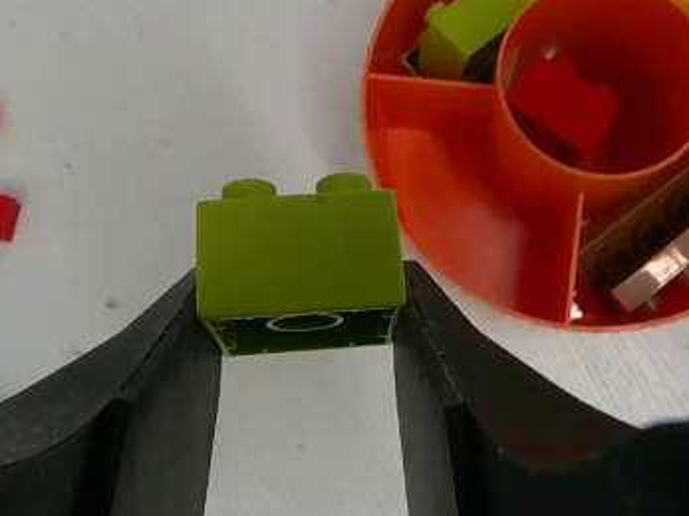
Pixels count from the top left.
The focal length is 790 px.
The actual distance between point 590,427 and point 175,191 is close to 12.2 inches.
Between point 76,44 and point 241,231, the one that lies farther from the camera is point 76,44.
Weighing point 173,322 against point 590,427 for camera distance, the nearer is point 590,427.
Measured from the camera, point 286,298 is 4.8 inches away.
